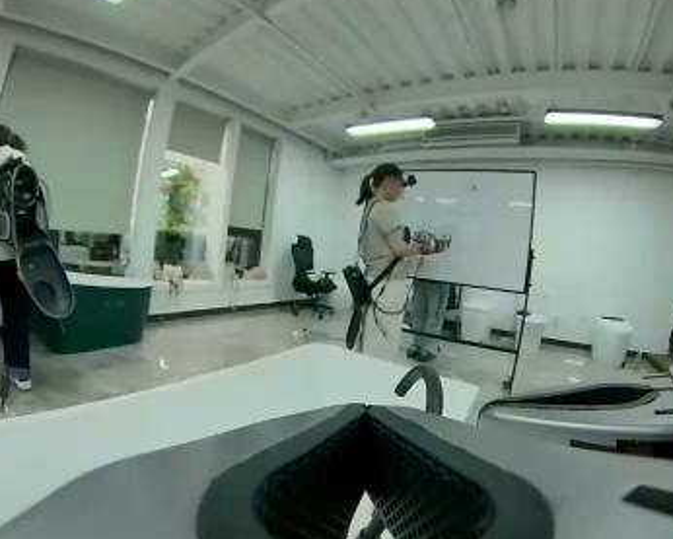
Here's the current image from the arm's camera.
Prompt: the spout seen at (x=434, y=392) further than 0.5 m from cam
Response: Nope

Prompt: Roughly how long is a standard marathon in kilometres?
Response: About 42 kilometres

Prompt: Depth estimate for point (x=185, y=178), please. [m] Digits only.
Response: 3.23

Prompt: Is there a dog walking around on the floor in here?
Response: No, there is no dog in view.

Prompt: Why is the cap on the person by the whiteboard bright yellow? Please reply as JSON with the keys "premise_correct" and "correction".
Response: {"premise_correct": false, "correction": "The cap is dark, not bright yellow."}

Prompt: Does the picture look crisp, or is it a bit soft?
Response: It looks a bit soft and blurry, with fine details smeared.

